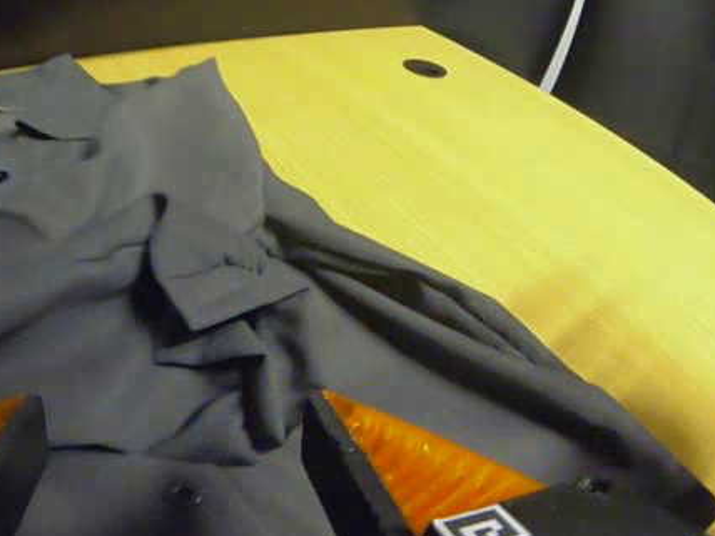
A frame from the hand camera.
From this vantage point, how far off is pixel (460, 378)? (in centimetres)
The depth is 25.0cm.
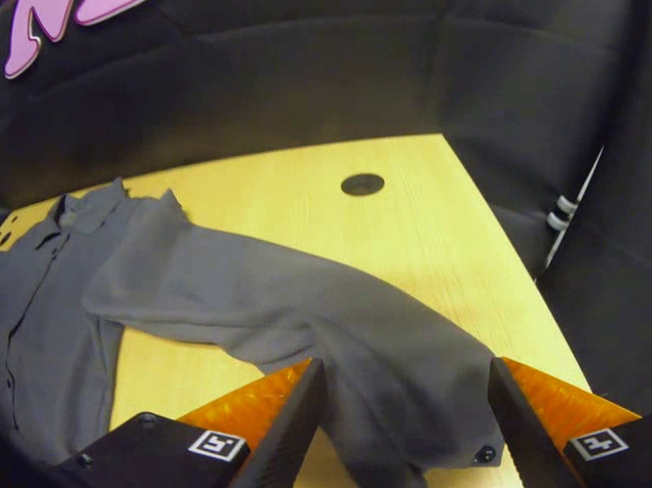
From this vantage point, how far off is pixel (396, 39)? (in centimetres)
The depth is 34.1cm.
